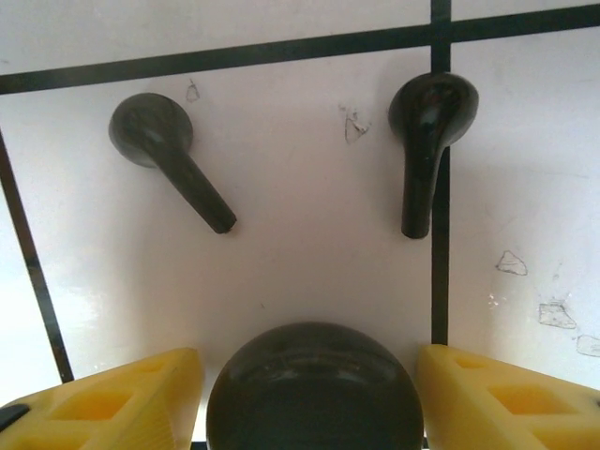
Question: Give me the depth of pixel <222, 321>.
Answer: About 9.3 cm.

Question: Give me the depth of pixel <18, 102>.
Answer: About 8.2 cm.

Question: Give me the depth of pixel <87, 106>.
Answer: About 8.1 cm.

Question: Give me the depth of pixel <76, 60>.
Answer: About 7.8 cm.

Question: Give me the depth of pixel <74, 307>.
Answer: About 9.5 cm.

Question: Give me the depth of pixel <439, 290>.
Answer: About 8.7 cm.

